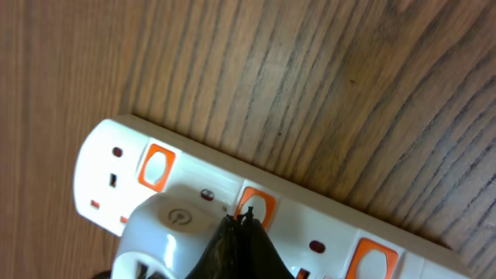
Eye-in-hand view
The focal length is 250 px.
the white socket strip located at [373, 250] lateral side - right
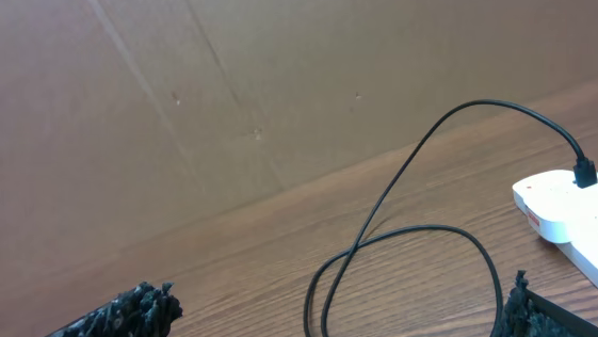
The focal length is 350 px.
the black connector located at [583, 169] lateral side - right
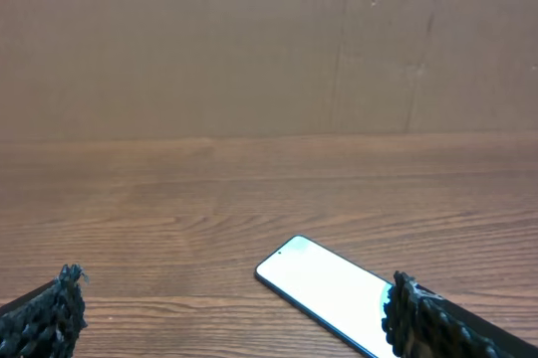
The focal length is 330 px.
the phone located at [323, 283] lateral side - right
